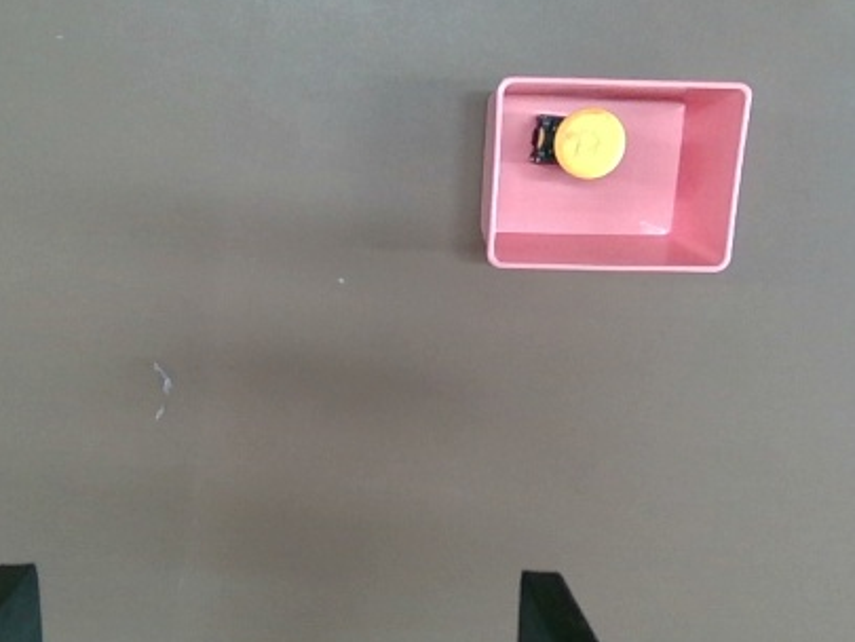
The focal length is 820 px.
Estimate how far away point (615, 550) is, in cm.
60.7
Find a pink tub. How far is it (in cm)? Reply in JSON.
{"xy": [661, 216], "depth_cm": 54.4}
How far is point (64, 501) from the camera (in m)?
0.593
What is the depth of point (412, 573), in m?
0.610
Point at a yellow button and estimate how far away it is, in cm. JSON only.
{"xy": [592, 138], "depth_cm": 45.3}
